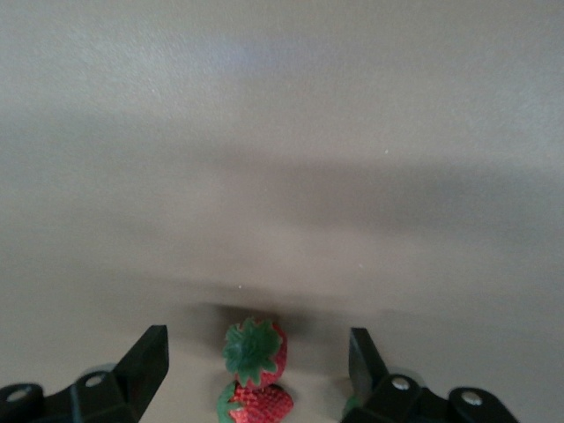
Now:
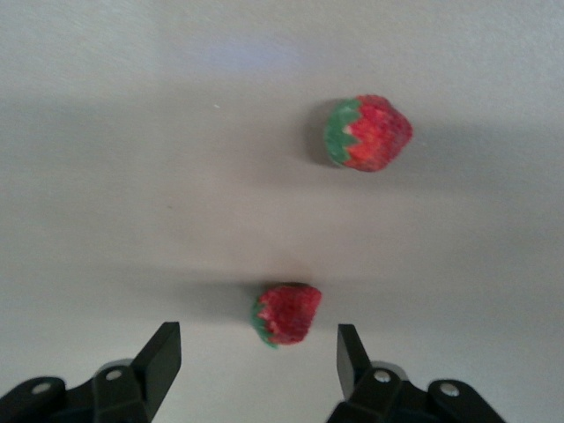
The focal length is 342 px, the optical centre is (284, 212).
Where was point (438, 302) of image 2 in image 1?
out of view
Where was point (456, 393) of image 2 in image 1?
on the gripper
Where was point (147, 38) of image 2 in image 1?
[207, 321]
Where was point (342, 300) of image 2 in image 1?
out of view
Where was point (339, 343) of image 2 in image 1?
on the gripper
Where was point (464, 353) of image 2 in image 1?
out of view
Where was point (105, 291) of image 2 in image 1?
out of view
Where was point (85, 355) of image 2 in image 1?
out of view
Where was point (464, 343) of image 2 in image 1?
out of view
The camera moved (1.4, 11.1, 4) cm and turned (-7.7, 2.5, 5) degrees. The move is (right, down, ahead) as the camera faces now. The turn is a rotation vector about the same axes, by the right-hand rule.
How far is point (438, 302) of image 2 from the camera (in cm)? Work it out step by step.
In image 1: out of view, so can't triangulate
Depth by eye ≈ 19.0 cm
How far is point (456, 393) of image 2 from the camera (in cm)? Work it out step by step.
In image 1: it moves with the camera, so can't triangulate
Depth by eye ≈ 9.9 cm
